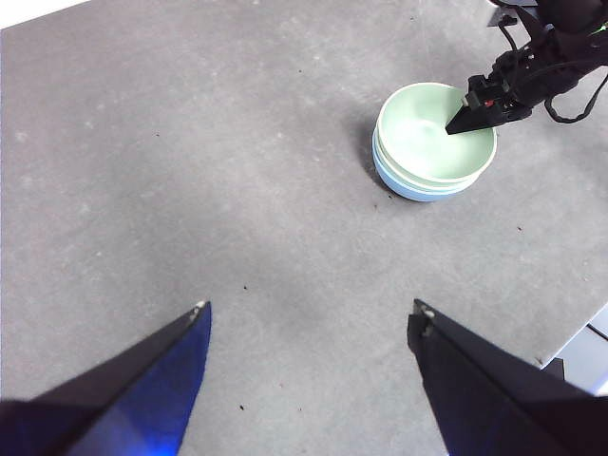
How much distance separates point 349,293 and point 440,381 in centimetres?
38.6

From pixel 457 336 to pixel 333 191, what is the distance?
0.454 m

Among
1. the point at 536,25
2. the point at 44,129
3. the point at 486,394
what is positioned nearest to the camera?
the point at 486,394

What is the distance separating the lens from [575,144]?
0.633m

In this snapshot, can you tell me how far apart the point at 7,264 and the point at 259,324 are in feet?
0.932

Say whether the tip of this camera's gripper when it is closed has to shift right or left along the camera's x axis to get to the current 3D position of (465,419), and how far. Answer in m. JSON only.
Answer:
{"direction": "right", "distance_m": 0.034}

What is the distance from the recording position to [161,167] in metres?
0.548

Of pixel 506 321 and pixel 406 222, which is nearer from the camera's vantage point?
pixel 506 321

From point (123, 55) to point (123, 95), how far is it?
78 mm

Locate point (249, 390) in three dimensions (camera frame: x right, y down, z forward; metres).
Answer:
(-0.062, 0.163, 0.434)

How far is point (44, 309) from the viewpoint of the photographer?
454mm

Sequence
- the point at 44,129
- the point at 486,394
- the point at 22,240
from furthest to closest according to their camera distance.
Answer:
1. the point at 44,129
2. the point at 22,240
3. the point at 486,394

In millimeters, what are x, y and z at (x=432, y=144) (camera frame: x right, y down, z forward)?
(161, -111, 570)

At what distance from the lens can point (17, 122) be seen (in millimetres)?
561

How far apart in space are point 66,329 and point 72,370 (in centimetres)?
4.3

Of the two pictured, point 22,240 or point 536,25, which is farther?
point 22,240

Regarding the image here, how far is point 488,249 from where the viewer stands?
1.761 feet

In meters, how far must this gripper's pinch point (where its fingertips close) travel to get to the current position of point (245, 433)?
0.336

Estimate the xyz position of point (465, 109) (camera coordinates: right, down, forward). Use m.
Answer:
(0.187, -0.144, 0.523)

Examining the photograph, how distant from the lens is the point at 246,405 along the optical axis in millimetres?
427

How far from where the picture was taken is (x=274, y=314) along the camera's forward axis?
1.547 feet

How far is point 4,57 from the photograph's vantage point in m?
0.609

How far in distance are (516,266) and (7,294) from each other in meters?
0.577

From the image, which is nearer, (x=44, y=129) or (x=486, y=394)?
(x=486, y=394)

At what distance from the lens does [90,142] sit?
1.824 ft

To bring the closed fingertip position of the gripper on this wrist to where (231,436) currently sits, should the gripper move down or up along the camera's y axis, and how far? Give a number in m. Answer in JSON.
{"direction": "down", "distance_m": 0.172}

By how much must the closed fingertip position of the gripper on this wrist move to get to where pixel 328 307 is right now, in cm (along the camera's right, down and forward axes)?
(1.9, 6.1, 34.9)
